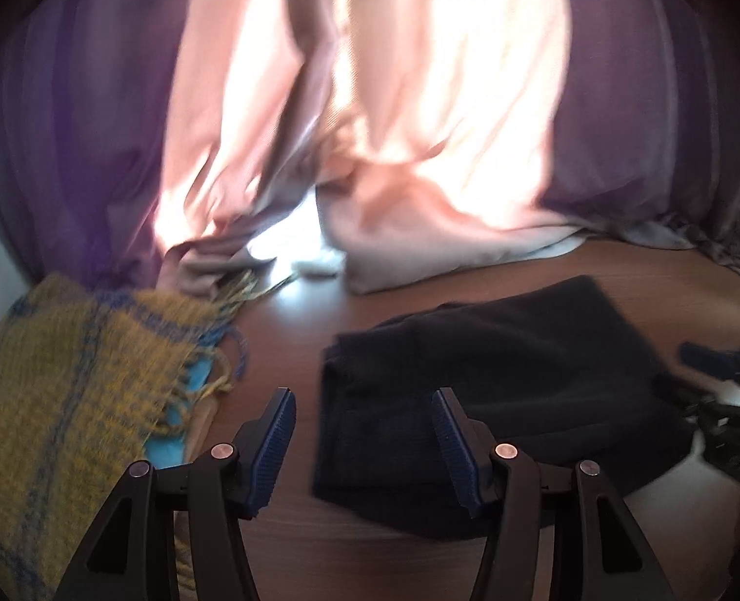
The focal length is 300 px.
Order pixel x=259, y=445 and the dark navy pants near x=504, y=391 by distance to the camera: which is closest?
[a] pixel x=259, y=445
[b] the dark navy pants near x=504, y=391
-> [a]
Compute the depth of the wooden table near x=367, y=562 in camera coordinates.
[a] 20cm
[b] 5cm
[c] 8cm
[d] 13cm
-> [d]
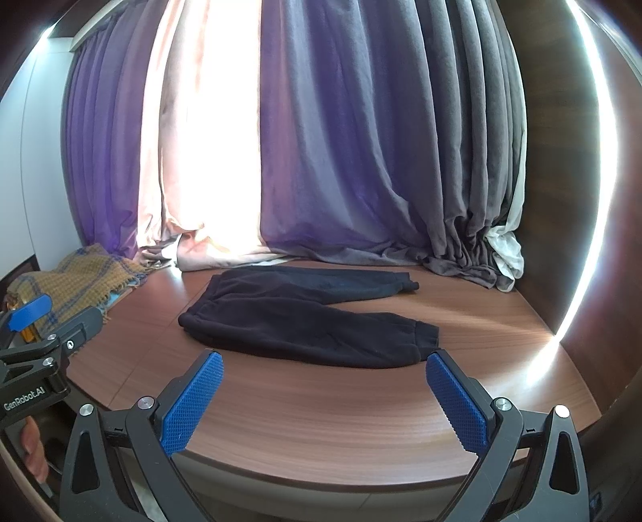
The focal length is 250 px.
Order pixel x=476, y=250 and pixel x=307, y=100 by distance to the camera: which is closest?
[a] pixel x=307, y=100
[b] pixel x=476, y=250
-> [a]
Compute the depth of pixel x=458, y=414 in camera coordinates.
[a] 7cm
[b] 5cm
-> [a]
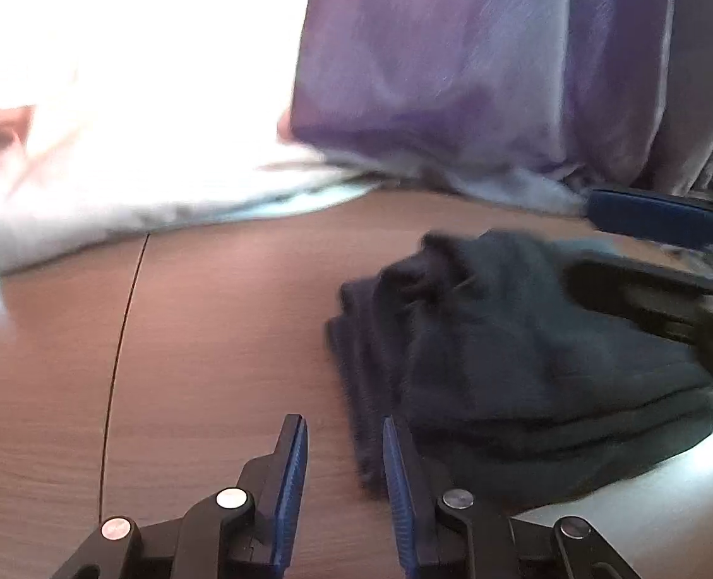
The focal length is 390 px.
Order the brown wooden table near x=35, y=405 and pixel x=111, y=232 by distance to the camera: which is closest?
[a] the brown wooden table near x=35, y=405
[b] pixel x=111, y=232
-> [a]
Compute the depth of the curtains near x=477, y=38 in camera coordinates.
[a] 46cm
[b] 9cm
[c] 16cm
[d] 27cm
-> [d]
